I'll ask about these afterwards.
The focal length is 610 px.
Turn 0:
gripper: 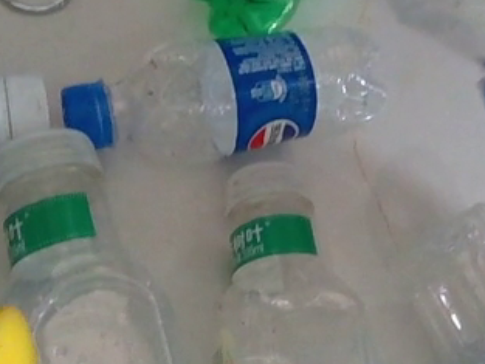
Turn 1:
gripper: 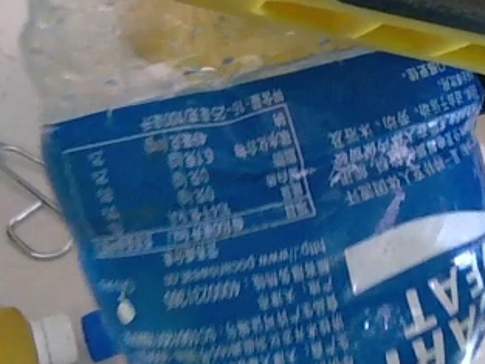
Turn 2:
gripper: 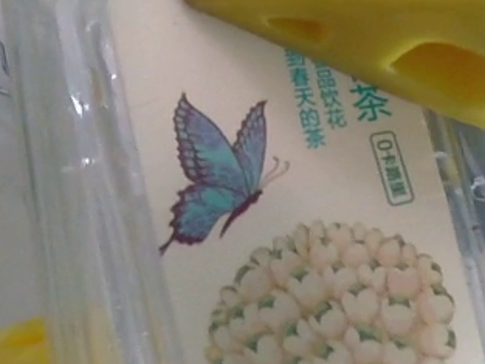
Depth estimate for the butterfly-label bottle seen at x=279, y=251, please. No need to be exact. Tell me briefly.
Depth: 6 centimetres.

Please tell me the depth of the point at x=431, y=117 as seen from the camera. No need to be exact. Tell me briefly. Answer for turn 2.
About 6 centimetres.

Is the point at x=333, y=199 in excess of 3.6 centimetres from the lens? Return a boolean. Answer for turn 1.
true

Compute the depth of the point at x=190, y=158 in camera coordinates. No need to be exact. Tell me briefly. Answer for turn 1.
9 centimetres.

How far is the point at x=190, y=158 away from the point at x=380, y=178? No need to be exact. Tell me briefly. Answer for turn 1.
Just about 3 centimetres.

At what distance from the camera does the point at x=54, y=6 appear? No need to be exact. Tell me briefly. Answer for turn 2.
6 centimetres from the camera.

